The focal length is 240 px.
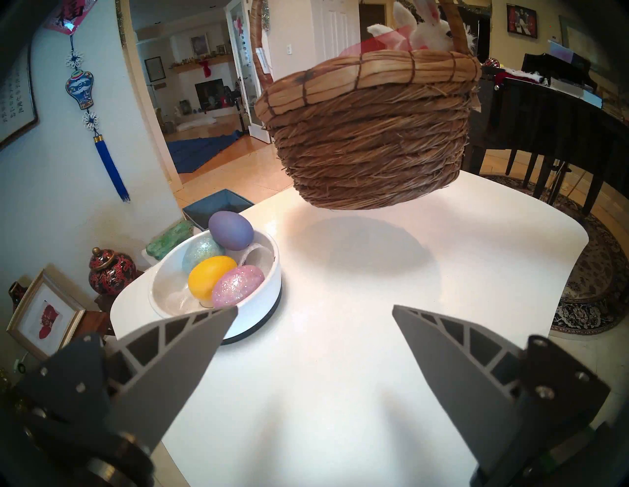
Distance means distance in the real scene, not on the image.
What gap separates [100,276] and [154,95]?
591.1cm

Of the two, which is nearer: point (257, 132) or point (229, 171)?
point (229, 171)

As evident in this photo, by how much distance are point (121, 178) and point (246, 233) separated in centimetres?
121.1

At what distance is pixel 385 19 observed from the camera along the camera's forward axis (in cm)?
354.6

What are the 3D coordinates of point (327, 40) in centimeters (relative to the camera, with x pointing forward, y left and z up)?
(250.1, -15.3, 240.4)

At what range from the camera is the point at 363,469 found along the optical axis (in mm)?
141

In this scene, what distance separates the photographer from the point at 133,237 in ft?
3.84

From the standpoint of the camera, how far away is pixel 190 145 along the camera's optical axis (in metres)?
3.92

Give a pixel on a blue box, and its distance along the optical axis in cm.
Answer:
[218,203], 158.7 cm

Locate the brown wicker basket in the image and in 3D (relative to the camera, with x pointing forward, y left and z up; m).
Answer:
(367, 135), at (0.175, -0.040, 0.082)

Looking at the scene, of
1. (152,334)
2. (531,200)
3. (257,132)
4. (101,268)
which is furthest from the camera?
(257,132)

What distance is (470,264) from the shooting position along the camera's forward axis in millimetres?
278

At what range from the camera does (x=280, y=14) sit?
231.5 cm

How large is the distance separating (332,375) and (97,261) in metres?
1.14

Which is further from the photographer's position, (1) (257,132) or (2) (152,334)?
(1) (257,132)

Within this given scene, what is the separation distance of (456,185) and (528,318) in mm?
298

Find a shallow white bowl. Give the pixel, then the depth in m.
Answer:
(261, 306), 0.225 m

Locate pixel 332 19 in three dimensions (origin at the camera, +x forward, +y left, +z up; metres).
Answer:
(2.430, -0.219, 2.691)

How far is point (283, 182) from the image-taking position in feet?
7.70

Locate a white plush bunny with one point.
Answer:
(429,30)

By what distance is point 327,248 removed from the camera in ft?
1.08
